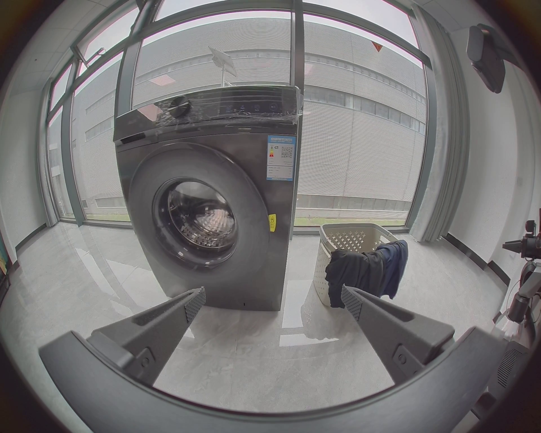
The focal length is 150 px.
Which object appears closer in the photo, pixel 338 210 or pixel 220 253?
pixel 220 253

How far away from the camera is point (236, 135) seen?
31.6 centimetres

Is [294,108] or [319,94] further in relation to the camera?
[319,94]

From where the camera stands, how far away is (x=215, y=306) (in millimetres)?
605

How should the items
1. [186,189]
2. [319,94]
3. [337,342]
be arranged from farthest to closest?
[319,94] → [337,342] → [186,189]

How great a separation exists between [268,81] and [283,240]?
1.091 metres

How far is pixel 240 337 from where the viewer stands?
49.3 cm

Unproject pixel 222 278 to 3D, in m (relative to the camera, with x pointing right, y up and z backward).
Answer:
(-0.172, -0.224, -0.491)

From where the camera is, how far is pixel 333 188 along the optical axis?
118.4cm

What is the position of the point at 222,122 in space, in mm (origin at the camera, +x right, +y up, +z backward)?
(-111, 219, -297)

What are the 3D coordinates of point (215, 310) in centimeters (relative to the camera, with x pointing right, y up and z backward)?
(-25.7, -44.9, -59.9)

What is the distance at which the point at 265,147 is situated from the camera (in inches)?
12.94

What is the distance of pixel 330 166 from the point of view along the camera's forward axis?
110.9 centimetres

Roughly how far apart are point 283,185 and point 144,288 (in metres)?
0.950

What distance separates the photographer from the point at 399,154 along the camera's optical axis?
1047 mm

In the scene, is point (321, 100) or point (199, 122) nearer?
point (199, 122)

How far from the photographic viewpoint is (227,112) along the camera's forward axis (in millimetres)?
288

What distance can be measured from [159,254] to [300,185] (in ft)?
3.433

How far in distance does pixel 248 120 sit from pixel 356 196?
1.248 metres

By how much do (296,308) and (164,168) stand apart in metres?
0.765

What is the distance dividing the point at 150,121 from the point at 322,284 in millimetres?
898

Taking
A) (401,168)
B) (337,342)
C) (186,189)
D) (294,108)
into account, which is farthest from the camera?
(401,168)

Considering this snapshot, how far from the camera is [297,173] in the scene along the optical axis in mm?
969
